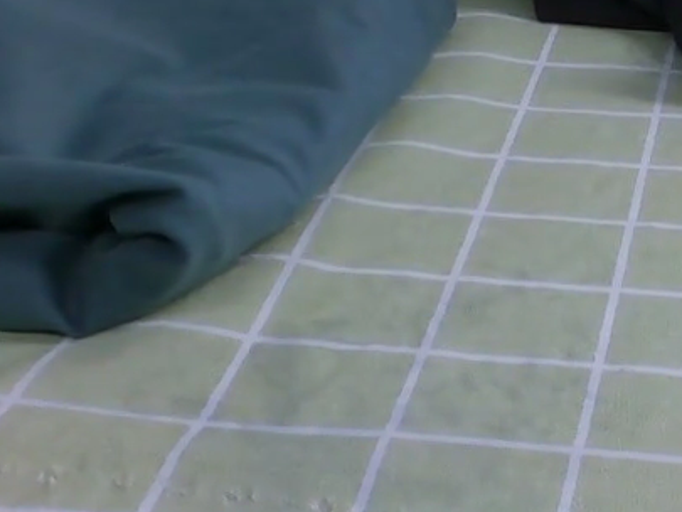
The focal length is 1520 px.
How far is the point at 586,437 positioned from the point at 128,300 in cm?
13.7

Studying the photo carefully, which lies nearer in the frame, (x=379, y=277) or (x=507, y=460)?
(x=507, y=460)

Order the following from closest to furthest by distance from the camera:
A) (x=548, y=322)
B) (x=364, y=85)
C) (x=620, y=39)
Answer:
(x=548, y=322) → (x=364, y=85) → (x=620, y=39)

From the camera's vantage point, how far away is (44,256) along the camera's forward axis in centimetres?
44.9

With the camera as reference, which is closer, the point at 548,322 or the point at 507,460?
the point at 507,460

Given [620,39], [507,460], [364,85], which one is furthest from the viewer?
[620,39]

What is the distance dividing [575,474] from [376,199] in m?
0.151

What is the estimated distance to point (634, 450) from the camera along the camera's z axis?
38.1cm

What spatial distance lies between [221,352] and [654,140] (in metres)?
0.178

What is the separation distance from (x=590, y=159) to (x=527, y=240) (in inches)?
2.27

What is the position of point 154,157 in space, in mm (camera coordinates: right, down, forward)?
(-53, -28, 464)

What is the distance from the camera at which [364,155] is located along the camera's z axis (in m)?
0.525

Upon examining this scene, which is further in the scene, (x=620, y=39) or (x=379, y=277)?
(x=620, y=39)

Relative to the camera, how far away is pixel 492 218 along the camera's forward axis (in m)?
0.486

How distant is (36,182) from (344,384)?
0.337 ft

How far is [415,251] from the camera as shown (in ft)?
1.545

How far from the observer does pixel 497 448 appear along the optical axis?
386 millimetres

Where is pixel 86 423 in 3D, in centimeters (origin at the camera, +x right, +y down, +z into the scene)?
(-6.4, 4.4, 41.2)

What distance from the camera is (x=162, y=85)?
0.523 meters

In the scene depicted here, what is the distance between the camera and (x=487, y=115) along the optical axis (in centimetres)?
54.7

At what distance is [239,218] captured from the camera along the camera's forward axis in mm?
455

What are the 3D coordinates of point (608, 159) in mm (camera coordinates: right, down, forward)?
(90, -33, 514)

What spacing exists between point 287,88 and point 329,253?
0.215 feet
